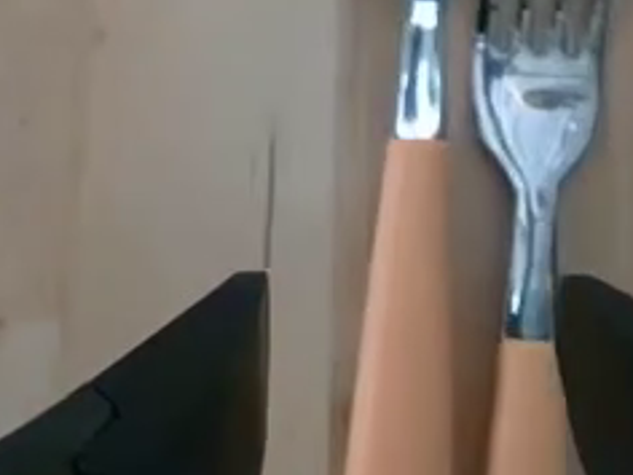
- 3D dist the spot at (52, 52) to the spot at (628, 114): 10.4 cm
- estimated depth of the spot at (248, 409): 9.2 cm
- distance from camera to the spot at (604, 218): 15.5 cm
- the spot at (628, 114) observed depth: 15.5 cm
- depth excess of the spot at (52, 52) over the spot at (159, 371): 7.4 cm
